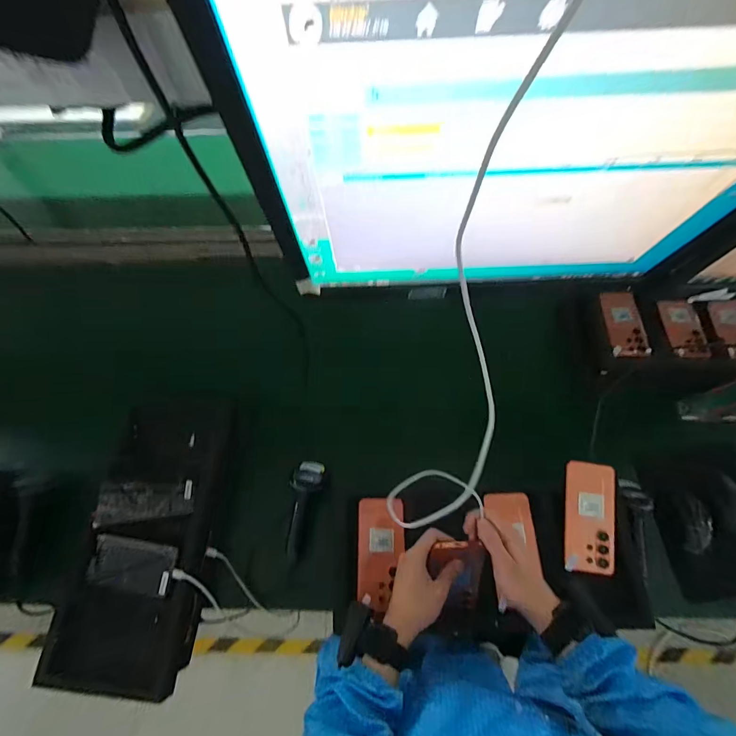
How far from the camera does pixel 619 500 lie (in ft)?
2.076

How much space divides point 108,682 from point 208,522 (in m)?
0.274

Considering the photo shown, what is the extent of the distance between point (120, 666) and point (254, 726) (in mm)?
861

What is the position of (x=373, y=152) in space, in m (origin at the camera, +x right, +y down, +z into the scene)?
(0.003, -0.131, 0.226)

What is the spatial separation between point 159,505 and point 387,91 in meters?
0.763

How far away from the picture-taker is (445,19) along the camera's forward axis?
0.159 meters

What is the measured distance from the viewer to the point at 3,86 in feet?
0.806

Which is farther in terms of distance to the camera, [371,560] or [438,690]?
[371,560]

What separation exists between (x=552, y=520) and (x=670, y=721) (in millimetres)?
290

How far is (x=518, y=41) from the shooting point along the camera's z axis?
0.167m

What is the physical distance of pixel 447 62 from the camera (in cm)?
17.6

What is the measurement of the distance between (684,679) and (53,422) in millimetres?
1838

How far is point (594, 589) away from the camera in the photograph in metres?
0.585

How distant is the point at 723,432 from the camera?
0.706m

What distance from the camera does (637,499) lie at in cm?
63.5

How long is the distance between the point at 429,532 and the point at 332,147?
475 mm

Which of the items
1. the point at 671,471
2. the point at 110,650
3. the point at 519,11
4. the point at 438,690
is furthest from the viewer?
the point at 671,471

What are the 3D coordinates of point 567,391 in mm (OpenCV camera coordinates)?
(429, 50, 800)

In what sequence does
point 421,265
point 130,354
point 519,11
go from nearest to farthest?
point 519,11
point 421,265
point 130,354

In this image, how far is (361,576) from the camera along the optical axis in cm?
61.0

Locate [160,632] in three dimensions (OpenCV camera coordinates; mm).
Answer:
(-341, 434, 611)

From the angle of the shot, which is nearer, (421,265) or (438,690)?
(421,265)

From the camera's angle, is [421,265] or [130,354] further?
[130,354]
